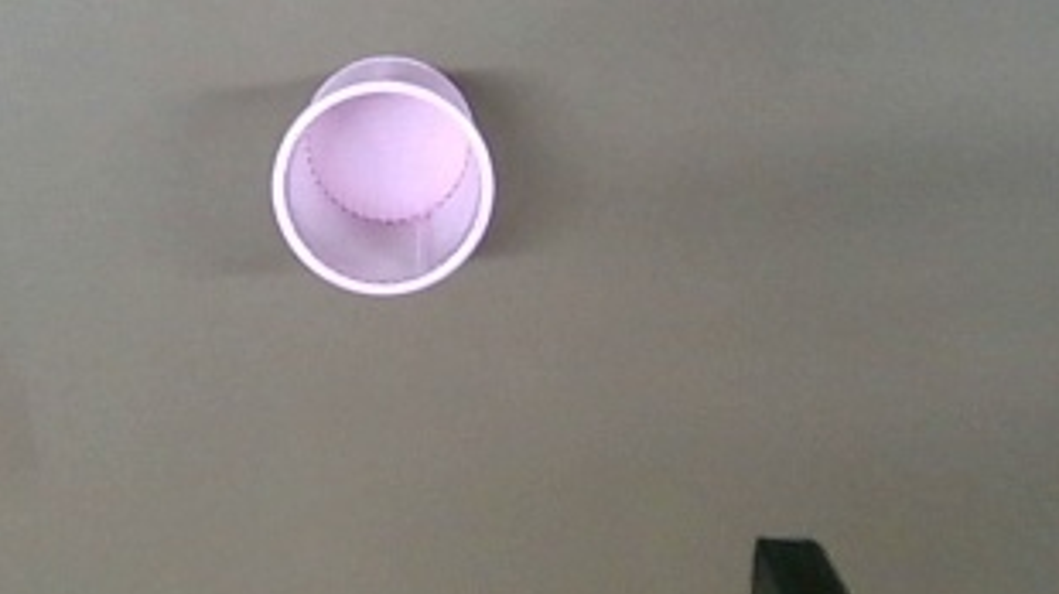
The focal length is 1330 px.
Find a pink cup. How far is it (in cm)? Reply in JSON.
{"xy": [384, 172], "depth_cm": 62.3}
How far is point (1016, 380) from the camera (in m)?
0.663
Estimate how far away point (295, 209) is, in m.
0.565
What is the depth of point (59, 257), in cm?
64.4
